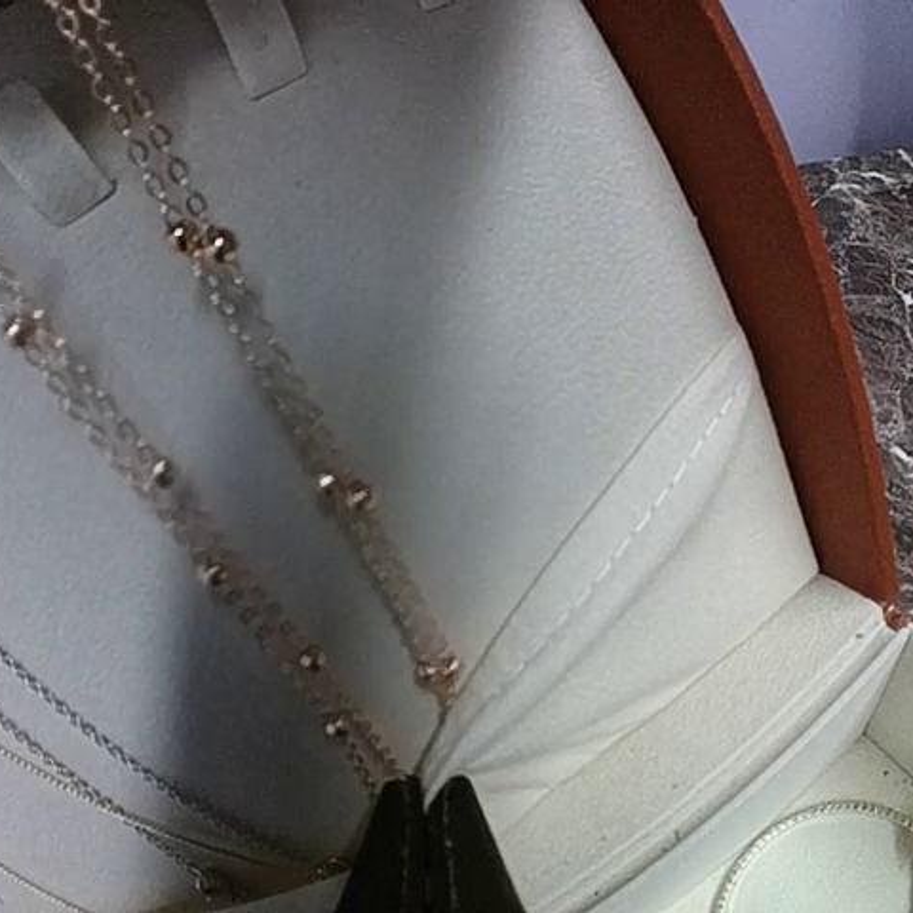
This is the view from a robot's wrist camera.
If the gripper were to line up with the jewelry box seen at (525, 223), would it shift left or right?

right

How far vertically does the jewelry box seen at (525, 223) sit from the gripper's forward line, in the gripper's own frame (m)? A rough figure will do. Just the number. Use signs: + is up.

0.08

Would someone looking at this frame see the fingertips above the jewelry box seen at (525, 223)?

no

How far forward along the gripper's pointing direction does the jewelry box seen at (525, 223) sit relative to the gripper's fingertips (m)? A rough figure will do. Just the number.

0.02

